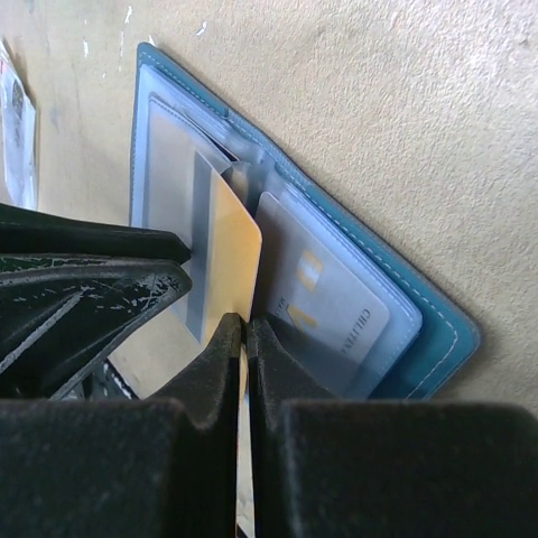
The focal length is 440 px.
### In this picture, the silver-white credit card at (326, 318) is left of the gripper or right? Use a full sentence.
The silver-white credit card at (326, 318) is positioned to the gripper's right.

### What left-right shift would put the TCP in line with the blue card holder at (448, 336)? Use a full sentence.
The left-right offset of the blue card holder at (448, 336) with respect to the end effector is 4.7 cm right.

